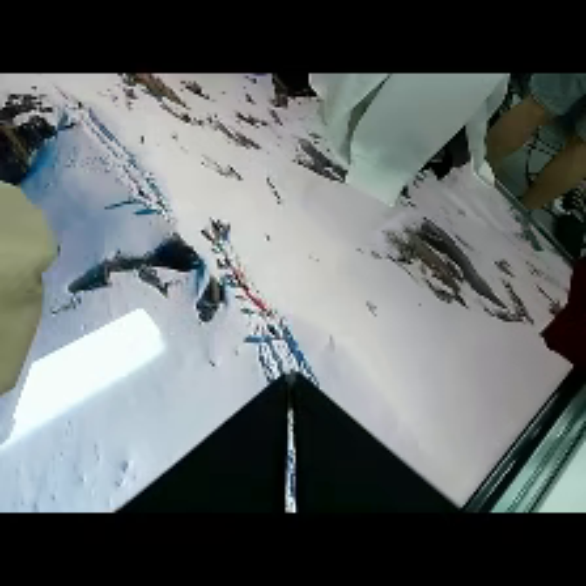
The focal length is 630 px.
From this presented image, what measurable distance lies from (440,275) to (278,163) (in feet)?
0.945

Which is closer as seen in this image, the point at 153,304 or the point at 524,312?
the point at 153,304

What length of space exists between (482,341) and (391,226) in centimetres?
21.2

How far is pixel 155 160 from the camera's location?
792 mm

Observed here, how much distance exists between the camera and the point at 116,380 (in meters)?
0.614

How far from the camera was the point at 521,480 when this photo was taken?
79.2 cm

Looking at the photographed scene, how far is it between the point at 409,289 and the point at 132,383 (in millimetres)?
432

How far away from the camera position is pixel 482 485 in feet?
2.493

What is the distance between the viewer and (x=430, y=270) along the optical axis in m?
0.918

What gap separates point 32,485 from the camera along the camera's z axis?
53.6cm

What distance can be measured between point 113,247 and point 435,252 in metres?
0.491

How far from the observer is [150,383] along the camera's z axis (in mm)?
628

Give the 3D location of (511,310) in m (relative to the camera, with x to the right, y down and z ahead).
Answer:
(0.361, 0.011, 0.952)

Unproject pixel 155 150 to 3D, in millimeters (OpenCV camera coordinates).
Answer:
(-150, -195, 802)

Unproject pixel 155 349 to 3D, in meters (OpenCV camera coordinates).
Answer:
(-0.122, 0.048, 0.651)

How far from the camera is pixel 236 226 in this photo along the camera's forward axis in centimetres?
79.6

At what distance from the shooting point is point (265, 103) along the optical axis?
0.955 metres

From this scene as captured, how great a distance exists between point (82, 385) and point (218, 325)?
16.9 centimetres

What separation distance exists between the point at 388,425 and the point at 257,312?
205 mm

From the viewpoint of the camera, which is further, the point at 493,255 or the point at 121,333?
the point at 493,255
